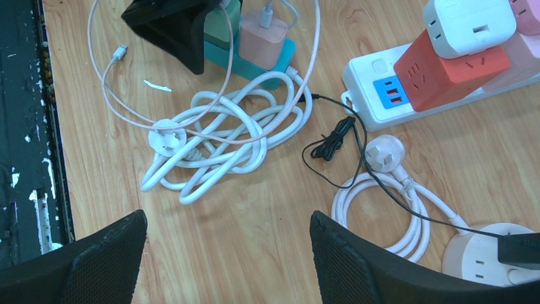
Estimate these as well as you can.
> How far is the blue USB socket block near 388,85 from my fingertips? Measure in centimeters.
27.1 cm.
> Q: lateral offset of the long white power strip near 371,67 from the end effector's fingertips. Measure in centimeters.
14.5 cm right.
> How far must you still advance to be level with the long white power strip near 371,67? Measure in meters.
0.227 m.
